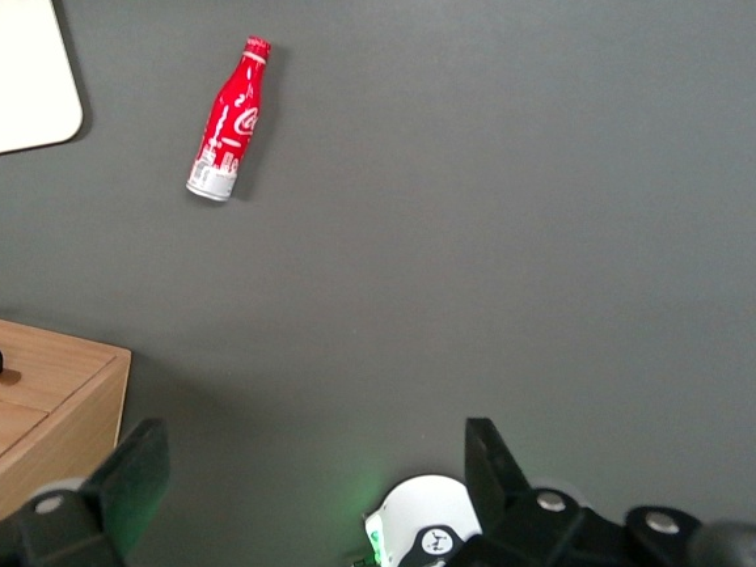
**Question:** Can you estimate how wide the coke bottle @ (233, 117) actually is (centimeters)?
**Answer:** 4.9

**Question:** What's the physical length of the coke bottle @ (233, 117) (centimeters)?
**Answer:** 18.6

